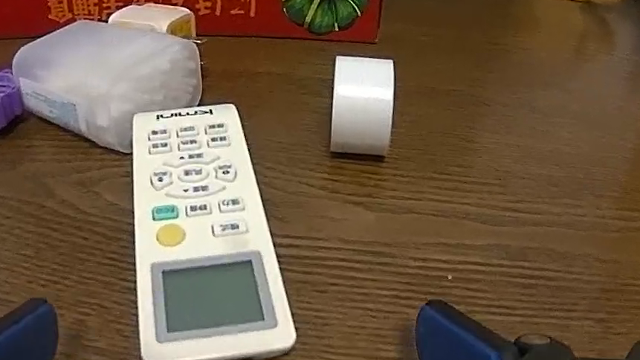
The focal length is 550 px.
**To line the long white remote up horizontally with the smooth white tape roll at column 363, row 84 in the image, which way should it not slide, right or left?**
Left

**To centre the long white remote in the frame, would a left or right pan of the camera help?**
Left

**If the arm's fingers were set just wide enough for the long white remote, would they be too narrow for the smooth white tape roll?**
No

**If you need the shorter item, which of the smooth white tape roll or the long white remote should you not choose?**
The long white remote

